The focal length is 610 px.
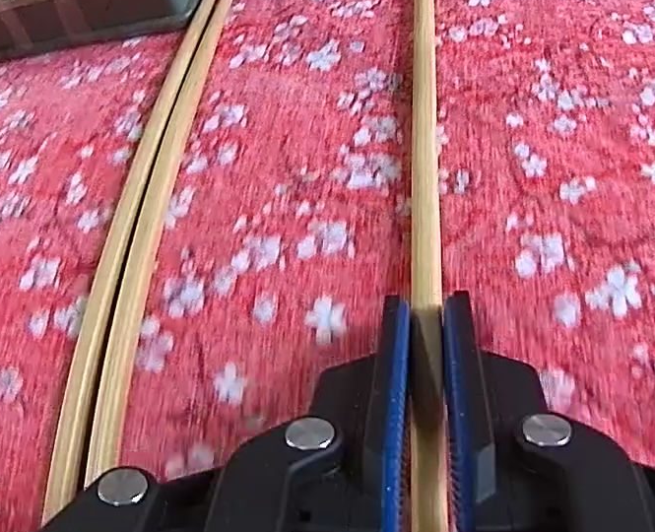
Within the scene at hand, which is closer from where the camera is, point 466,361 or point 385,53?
point 466,361

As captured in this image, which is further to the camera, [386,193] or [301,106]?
[301,106]

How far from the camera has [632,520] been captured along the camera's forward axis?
61 millimetres

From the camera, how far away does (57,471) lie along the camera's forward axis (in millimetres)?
127

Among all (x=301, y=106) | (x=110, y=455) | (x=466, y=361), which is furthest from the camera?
(x=301, y=106)

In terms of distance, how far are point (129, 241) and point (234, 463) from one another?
0.094m

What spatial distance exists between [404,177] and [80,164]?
0.337ft

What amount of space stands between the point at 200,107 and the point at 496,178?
0.311ft

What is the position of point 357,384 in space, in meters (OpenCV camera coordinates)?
(0.004, 0.020, 0.099)

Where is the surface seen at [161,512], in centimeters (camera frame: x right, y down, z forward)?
(-2.3, 3.4, 7.6)

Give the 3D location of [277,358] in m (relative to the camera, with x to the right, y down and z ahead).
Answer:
(-0.012, 0.021, 0.137)

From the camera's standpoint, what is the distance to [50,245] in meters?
0.165

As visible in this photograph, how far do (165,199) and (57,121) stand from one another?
6.5cm

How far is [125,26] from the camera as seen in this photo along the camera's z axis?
0.214m

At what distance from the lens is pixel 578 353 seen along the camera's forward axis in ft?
0.405

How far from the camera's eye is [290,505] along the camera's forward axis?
0.241 feet

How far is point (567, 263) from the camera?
134mm

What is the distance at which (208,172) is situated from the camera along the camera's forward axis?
0.558ft

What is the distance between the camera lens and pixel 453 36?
0.604 ft

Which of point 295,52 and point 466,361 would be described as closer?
point 466,361

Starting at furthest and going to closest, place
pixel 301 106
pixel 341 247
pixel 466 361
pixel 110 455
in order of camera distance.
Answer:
1. pixel 301 106
2. pixel 341 247
3. pixel 110 455
4. pixel 466 361

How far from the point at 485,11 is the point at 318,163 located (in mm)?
83

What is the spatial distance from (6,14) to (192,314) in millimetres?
161
